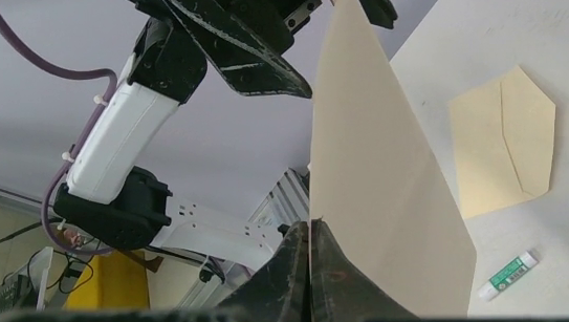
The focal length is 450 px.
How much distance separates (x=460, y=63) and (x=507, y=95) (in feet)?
0.424

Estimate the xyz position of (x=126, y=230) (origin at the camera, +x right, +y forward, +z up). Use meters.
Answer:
(-0.193, 0.564, -0.085)

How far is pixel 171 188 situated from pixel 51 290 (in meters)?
0.313

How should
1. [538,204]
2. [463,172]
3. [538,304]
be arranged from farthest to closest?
[463,172] → [538,204] → [538,304]

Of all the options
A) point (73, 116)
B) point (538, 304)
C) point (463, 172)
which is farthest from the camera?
point (73, 116)

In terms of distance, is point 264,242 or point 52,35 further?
point 52,35

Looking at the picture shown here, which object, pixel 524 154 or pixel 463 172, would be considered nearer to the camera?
pixel 524 154

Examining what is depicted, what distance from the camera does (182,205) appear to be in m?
0.624

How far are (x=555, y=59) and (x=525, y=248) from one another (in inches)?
11.01

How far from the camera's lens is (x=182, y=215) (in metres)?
0.615

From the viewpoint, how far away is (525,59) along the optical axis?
666 millimetres

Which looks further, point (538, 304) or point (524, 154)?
point (524, 154)

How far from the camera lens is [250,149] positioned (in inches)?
38.81

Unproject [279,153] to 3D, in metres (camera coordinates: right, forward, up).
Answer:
(-0.010, 1.017, 0.016)

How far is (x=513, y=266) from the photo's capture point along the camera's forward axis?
534 millimetres

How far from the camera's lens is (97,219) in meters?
0.545

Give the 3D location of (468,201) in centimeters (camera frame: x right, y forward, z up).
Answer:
(26.9, 64.1, -6.0)

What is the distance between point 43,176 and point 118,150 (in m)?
0.467

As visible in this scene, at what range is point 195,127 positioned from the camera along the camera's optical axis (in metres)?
0.916

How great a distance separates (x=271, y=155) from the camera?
3.322 ft

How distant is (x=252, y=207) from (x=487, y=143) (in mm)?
577

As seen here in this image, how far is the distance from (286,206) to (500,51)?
52.3 cm

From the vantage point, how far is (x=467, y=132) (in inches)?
27.22
